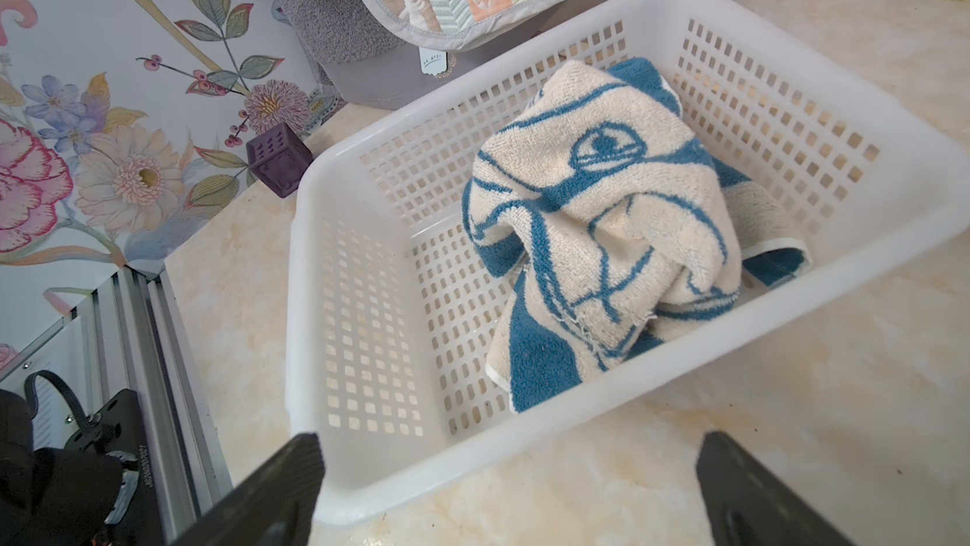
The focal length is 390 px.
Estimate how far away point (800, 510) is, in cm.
6.8
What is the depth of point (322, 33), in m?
0.469
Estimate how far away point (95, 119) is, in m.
0.460
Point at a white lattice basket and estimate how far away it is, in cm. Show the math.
Pixel: (302, 340)
Edges: (286, 371), (861, 78)
Size in the image = √((861 - 286)² + (371 - 78)²) = 645 px
True size ≈ 35.3 cm
Distance from the camera = focal length × true size / size in the image = 390 × 35.3 / 645 = 21.3 cm
